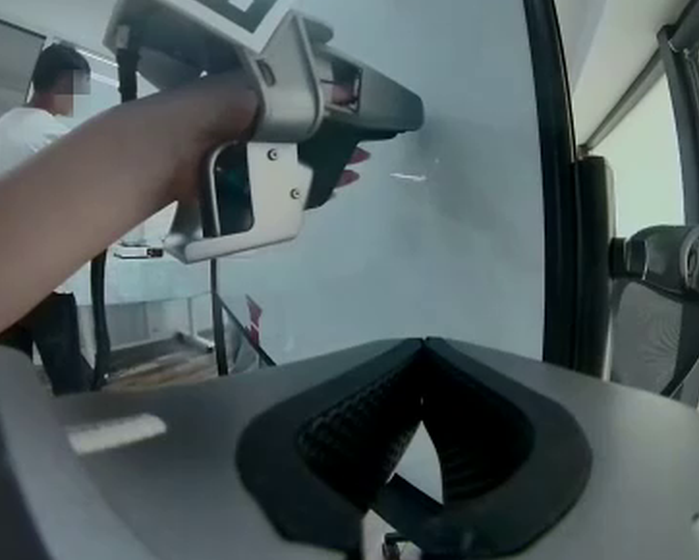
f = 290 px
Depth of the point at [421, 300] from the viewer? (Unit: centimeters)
24.7 cm.
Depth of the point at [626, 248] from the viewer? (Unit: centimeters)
10.8 cm.
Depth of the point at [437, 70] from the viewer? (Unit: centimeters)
19.5 cm.
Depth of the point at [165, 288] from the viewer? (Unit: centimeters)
212.5 cm.
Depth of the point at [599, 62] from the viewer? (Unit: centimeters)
65.4 cm.
